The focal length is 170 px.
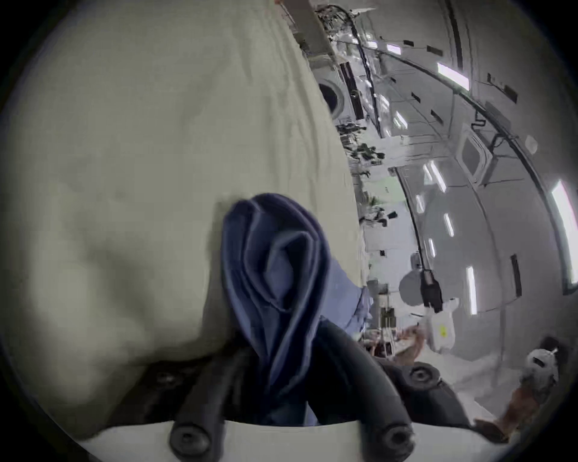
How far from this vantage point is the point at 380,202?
4.851 m

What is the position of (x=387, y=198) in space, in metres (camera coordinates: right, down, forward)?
(3.107, -1.033, 4.810)

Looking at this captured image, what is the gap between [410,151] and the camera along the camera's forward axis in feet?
17.675

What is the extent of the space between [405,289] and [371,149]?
12.596ft

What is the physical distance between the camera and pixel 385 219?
394.7 centimetres

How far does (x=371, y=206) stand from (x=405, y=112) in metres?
6.068

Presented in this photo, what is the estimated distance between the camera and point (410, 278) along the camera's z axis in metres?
3.229

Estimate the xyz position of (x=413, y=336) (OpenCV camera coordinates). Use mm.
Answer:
(300, 254, 290)

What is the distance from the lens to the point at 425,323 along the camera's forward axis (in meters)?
0.277

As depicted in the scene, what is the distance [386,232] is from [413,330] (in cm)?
512.6

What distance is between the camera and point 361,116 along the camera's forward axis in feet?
4.125

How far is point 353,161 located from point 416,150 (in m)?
3.818

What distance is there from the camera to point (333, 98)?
1.144 m

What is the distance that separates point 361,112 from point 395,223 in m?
4.472

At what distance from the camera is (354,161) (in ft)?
14.167

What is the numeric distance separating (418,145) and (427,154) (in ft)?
2.147

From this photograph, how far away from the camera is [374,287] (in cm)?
345.4

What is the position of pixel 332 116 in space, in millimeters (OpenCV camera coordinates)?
(391, -1051, 1303)
